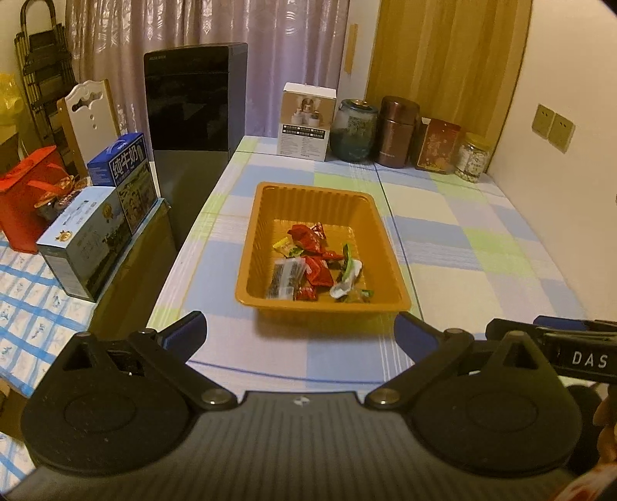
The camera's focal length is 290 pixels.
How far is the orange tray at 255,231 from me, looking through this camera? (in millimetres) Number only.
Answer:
408
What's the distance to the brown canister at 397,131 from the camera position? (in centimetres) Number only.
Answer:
72.1
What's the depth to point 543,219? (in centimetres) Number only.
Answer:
59.2
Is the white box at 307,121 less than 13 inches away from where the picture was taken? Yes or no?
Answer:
No.
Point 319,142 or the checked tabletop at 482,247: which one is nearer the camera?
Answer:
checked tabletop at 482,247
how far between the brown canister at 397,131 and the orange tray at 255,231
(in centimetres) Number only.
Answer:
54.2
